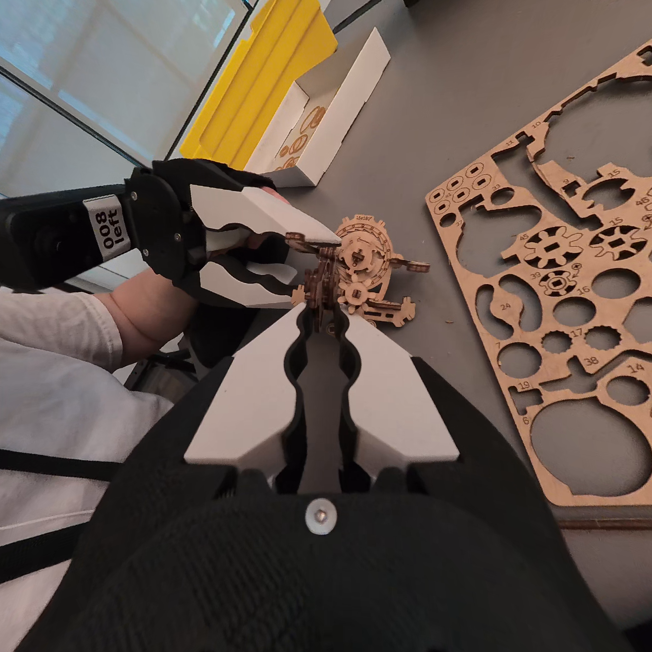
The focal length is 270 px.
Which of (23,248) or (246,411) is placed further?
(23,248)

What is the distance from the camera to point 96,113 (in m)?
1.997

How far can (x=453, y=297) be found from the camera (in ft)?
0.504

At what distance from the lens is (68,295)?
0.332 metres

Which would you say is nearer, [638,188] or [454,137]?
[638,188]

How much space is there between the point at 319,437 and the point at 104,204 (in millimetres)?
207

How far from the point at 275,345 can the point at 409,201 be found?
0.166 meters

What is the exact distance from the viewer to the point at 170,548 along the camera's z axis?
1.81 inches

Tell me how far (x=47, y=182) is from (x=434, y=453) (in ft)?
9.937

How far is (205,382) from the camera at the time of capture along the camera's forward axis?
84 millimetres

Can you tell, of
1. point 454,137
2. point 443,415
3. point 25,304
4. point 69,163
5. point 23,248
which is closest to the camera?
point 443,415

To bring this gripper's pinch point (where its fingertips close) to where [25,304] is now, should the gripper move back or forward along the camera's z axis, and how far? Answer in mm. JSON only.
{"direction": "forward", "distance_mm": 138}

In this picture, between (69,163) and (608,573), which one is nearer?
(608,573)

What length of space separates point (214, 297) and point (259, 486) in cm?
17.1

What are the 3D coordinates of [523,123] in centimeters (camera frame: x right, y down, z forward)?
(11.9, -12.2, 16.5)

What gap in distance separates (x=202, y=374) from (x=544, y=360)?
32.9 cm

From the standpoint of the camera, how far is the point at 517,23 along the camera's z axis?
199 mm

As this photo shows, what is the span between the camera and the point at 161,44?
203.5 cm

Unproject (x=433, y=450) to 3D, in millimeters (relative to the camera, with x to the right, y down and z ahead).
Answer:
(26, 30, 65)

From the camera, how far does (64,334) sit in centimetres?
30.7

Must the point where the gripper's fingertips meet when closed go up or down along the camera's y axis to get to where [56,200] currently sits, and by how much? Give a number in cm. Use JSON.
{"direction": "up", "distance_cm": 5.7}

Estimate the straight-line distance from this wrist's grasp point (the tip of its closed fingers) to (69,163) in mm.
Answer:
2911

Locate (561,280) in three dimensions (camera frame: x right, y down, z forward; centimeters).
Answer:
(10.2, -2.0, 11.9)

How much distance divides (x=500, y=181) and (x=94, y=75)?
9.817 feet

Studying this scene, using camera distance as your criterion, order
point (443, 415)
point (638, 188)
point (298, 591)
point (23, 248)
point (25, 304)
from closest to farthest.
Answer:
point (298, 591) → point (443, 415) → point (638, 188) → point (23, 248) → point (25, 304)

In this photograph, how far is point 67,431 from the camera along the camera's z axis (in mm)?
211

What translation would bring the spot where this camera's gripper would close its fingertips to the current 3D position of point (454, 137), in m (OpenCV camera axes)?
(0.095, -0.124, 0.046)
